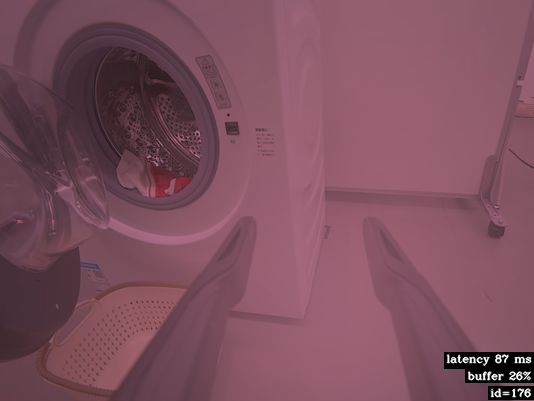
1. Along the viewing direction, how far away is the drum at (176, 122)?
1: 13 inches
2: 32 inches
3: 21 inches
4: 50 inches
2
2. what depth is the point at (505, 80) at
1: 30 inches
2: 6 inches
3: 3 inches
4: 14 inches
1
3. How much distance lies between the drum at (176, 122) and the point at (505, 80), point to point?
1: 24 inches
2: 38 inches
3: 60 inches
2
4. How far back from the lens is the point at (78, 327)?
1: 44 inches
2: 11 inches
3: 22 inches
3
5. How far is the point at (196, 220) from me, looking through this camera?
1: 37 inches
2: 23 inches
2
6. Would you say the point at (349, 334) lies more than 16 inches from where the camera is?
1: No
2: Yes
2
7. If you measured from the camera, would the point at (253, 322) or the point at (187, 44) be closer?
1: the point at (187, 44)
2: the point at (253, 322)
1
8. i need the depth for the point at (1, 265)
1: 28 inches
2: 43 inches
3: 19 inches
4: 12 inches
4
